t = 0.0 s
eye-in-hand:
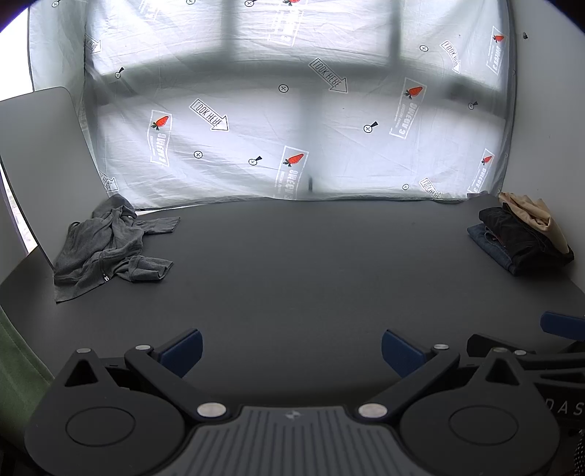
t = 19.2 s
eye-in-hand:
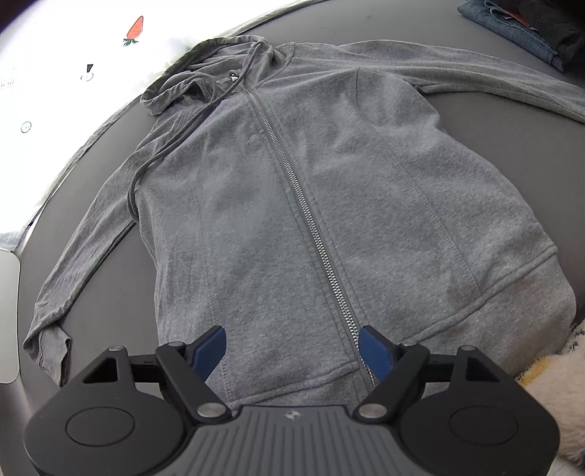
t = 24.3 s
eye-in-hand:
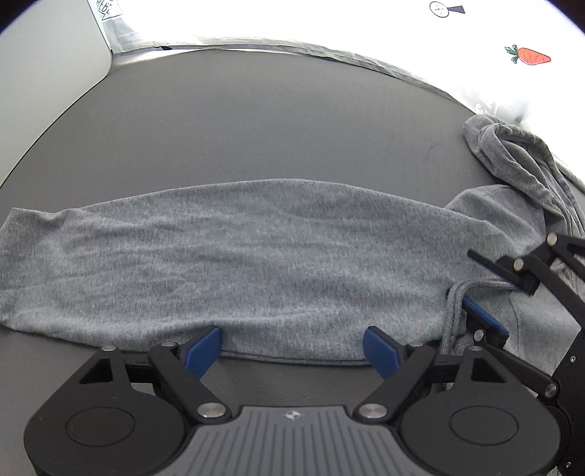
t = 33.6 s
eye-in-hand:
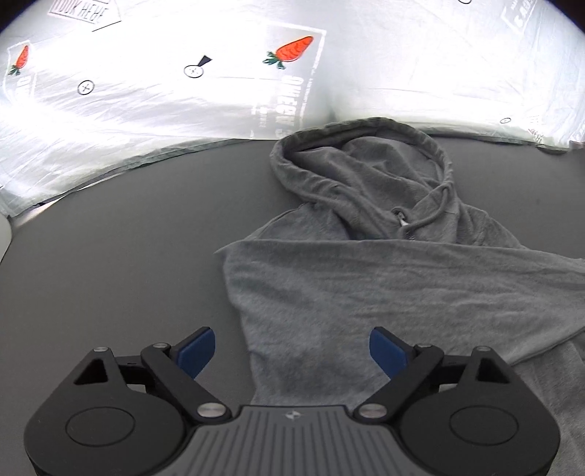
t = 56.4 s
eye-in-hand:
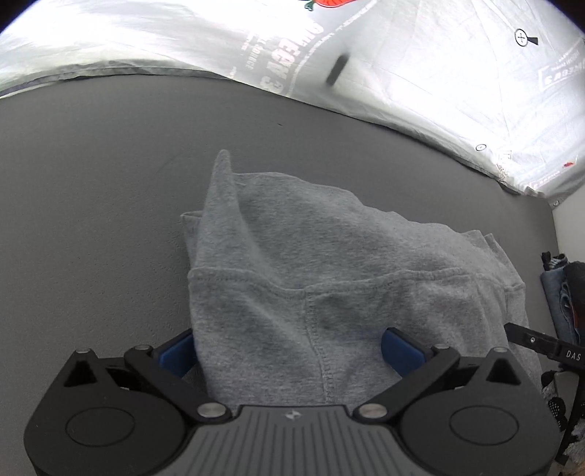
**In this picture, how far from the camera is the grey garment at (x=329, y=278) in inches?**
I'd say 5.8 inches.

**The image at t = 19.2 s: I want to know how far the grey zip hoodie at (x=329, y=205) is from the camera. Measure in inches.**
9.2 inches or so.

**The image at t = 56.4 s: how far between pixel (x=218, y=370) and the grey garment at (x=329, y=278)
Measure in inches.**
Close to 3.0 inches.

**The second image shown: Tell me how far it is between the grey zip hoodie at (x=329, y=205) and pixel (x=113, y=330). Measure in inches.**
Roughly 11.5 inches in a straight line.

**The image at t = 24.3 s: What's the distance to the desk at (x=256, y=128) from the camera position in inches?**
Maybe 9.3 inches.

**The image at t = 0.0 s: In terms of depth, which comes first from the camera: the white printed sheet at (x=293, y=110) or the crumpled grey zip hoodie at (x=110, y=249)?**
The closer one is the crumpled grey zip hoodie.

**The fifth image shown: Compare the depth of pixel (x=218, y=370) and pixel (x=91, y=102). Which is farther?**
Pixel (x=91, y=102) is deeper.

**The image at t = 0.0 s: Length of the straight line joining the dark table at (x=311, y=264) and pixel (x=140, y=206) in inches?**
It comes to 27.4 inches.

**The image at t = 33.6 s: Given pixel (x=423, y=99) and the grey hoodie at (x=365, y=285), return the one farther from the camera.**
Pixel (x=423, y=99), I'd say.

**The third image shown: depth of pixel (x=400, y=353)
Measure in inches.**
Its depth is about 4.0 inches.

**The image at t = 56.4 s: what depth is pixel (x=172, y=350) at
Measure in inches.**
About 4.0 inches.

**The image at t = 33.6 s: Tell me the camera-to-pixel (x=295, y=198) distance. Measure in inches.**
Approximately 12.5 inches.

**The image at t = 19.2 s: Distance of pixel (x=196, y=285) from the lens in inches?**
It's 9.1 inches away.

